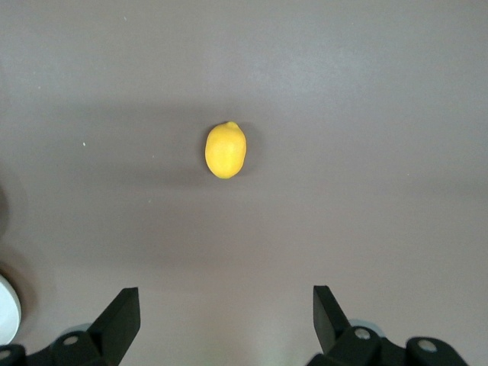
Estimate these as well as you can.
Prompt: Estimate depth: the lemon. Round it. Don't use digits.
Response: Eighteen inches.

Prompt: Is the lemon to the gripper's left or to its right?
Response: Left.

